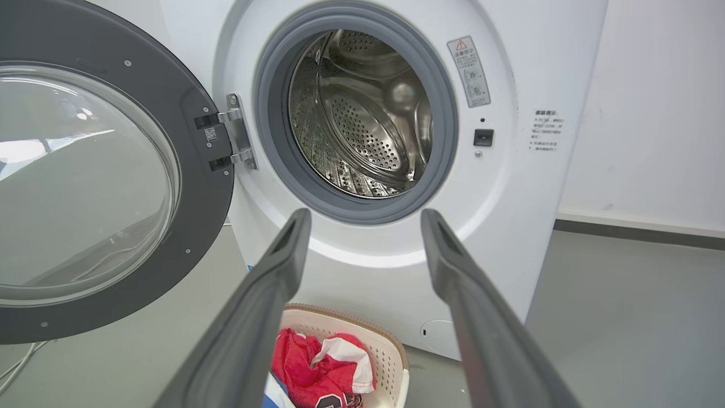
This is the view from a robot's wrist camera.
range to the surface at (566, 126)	30.0 centimetres
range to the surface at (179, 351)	65.4 centimetres
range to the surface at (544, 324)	64.3 centimetres
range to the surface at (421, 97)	71.6 centimetres
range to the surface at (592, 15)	25.1 centimetres
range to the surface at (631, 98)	71.2 centimetres
